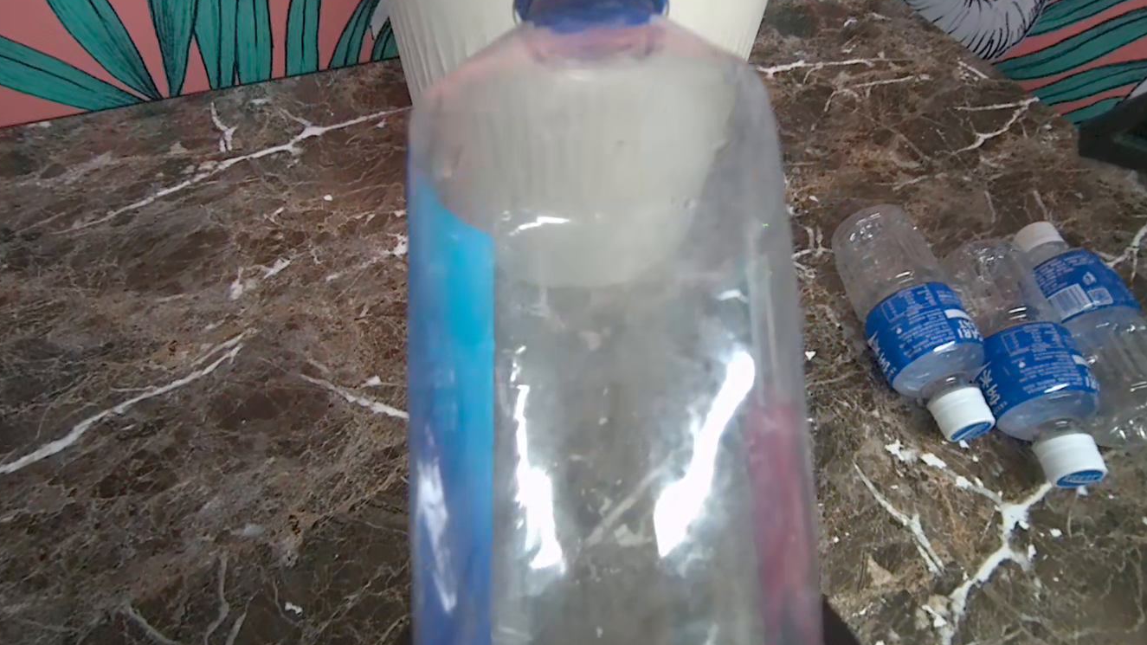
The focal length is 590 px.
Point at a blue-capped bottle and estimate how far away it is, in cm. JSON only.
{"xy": [1039, 388], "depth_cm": 36.1}
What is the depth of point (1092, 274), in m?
0.414
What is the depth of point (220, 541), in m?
0.317
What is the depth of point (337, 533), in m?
0.325
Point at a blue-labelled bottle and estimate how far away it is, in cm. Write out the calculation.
Location: (918, 326)
Opposite edges: (852, 215), (978, 435)
Apparent size = √((978 - 852)² + (435 - 215)²) = 254 px
Physical size ≈ 16.3 cm
Distance = focal length × physical size / apparent size = 590 × 16.3 / 254 = 37.9 cm
